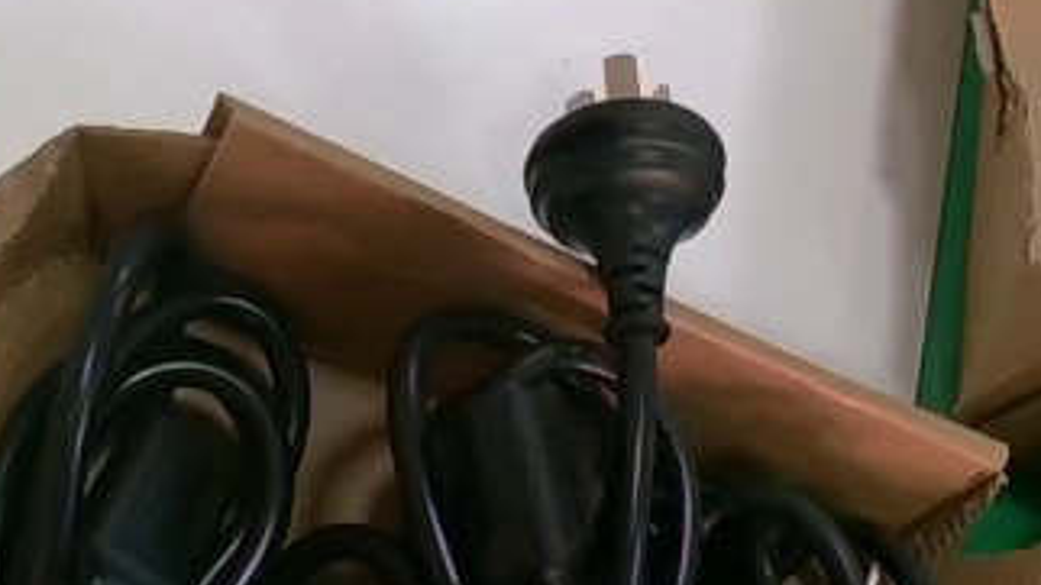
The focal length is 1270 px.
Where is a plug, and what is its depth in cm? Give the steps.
Position in the image: (628, 172)
Opposite edges: (585, 255), (707, 121)
Apparent size = √((707 − 585)² + (255 − 121)²) = 181 px
Physical size ≈ 3.2 cm
Distance from the camera = focal length × physical size / apparent size = 1270 × 3.2 / 181 = 22.5 cm
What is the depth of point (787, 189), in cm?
34.4
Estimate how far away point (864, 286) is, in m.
0.34
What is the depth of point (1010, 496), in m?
0.32
